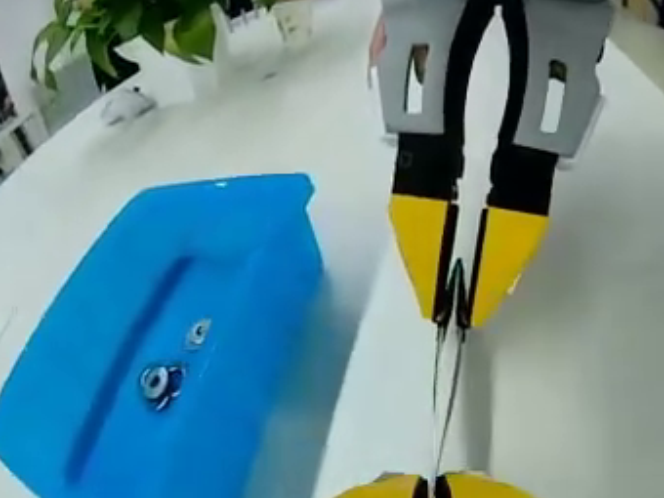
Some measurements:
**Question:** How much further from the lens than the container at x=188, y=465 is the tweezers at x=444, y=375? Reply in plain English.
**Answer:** Measured from the camera, the tweezers at x=444, y=375 sits behind the container at x=188, y=465 by 43 mm.

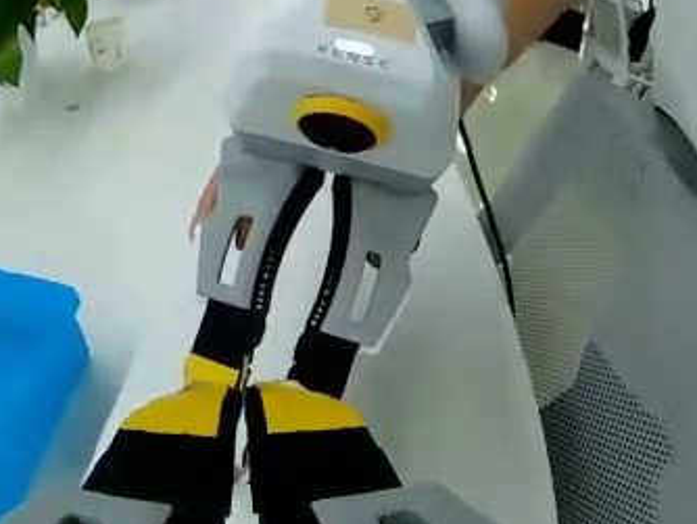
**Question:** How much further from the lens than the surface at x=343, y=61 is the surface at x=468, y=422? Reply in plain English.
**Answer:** Measured from the camera, the surface at x=468, y=422 sits behind the surface at x=343, y=61 by 139 mm.

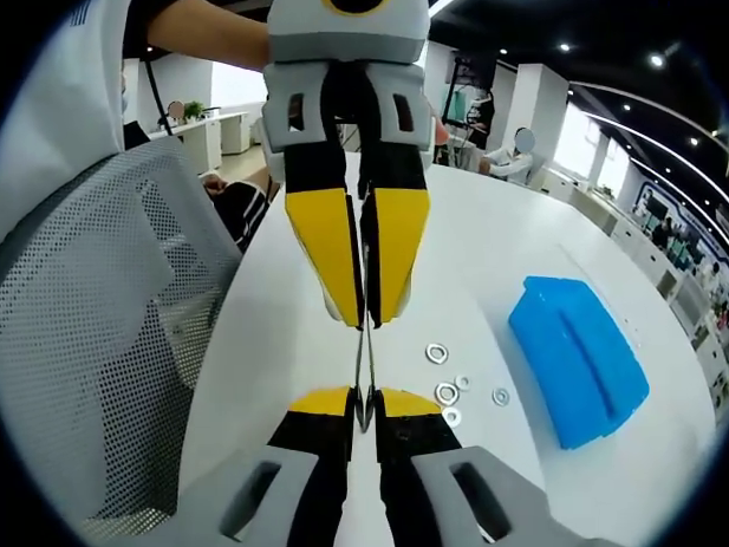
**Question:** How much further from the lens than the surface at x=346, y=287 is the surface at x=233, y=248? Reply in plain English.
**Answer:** Measured from the camera, the surface at x=233, y=248 sits behind the surface at x=346, y=287 by 172 mm.

